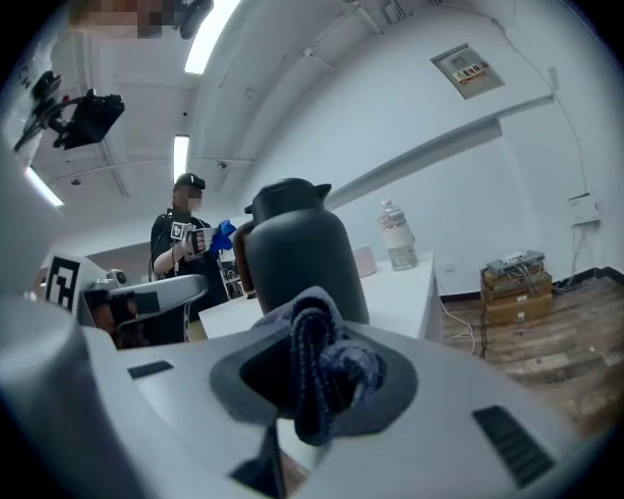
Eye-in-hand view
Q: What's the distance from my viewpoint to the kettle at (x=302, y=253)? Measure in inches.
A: 5.5 in
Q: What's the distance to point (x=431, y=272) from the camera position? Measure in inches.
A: 11.3 in
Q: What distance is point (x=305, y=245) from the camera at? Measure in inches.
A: 5.5 in
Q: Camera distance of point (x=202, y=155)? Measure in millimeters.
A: 2423 mm
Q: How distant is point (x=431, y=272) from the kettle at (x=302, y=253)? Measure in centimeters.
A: 31.3 cm
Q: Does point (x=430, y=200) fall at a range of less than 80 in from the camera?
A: Yes
